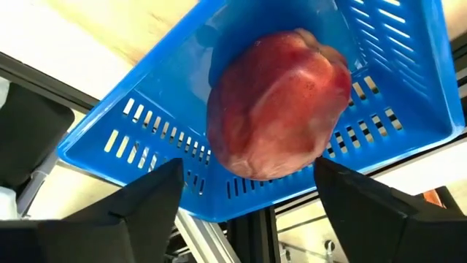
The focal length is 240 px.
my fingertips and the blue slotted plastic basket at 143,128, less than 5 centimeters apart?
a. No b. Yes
a
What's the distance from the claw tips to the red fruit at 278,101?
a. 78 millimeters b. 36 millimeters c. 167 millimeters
b
